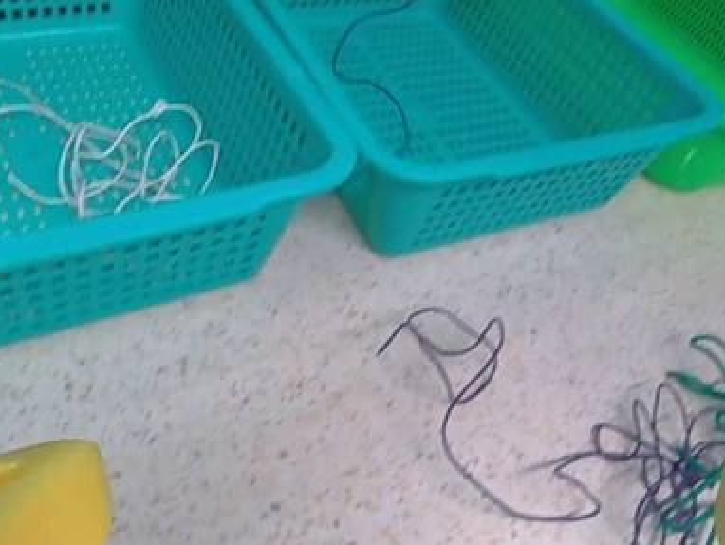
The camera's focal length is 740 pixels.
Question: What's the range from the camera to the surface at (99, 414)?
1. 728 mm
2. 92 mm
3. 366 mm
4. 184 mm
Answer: 3

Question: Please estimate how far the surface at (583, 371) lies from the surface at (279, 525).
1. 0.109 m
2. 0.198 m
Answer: 2

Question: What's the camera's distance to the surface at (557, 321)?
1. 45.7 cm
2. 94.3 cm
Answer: 1

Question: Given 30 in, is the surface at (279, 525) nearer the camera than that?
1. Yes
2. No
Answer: 1

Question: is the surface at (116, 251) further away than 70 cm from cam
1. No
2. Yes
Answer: 1

